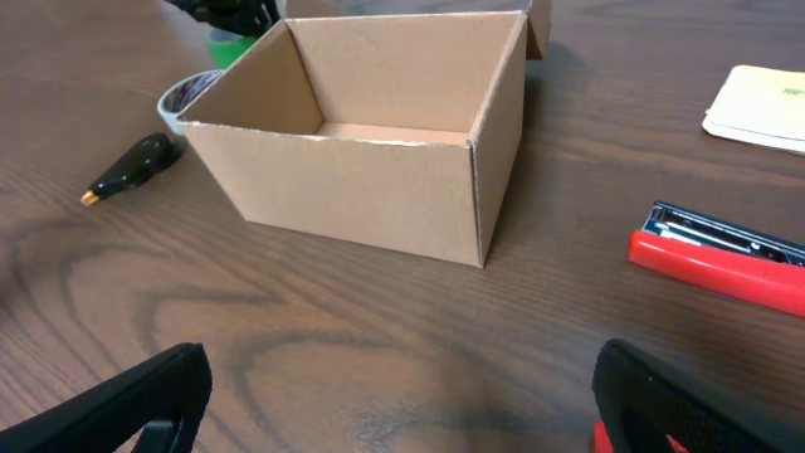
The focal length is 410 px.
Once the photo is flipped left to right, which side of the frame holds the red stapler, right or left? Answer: left
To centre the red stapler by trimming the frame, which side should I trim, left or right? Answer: left
